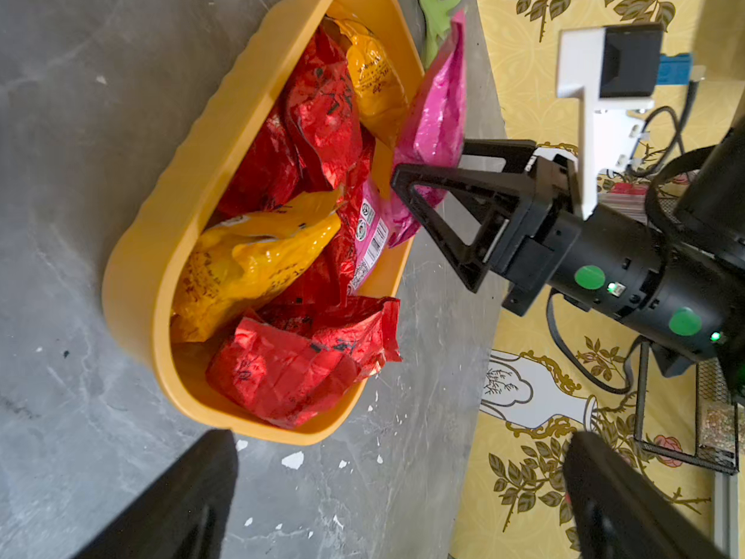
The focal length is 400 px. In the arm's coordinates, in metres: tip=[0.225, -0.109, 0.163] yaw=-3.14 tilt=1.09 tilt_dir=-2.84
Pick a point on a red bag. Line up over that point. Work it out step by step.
Red bag: at (297, 355)
Spot straight below the gripper: (154, 354)
Gap right in the picture ~ 0.043 m
Gap up in the picture ~ -0.014 m
Picture right, in the arm's axes = (cos(yaw), sin(yaw)) = (cos(-3.14), sin(-3.14)) = (-1.000, -0.002)
Picture up, in the arm's axes = (-sin(yaw), cos(yaw)) = (0.002, -1.000)
Move = gap right * picture right + gap up * picture up = 0.043 * (-1.000, -0.002) + (-0.014) * (0.002, -1.000) = (-0.043, 0.014) m
Goal = tip + move = (0.225, -0.109) + (-0.043, 0.014) = (0.182, -0.095) m
Length of the move = sqrt((-0.043)**2 + 0.014**2) = 0.045 m
Lined up before the move (within 0.02 m)? 0.045 >= 0.02, so no
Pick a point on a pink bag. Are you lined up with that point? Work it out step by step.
Pink bag: at (429, 136)
Spot straight below the gripper: (154, 354)
Gap right in the picture ~ 0.147 m
Gap up in the picture ~ 0.071 m
Picture right, in the arm's axes = (cos(yaw), sin(yaw)) = (cos(-3.14), sin(-3.14)) = (-1.000, -0.002)
Picture up, in the arm's axes = (-sin(yaw), cos(yaw)) = (0.002, -1.000)
Move = gap right * picture right + gap up * picture up = 0.147 * (-1.000, -0.002) + 0.071 * (0.002, -1.000) = (-0.147, -0.071) m
Goal = tip + move = (0.225, -0.109) + (-0.147, -0.071) = (0.078, -0.180) m
Length of the move = sqrt((-0.147)**2 + (-0.071)**2) = 0.163 m
Lined up (within 0.02 m)? 0.163 >= 0.02, so no
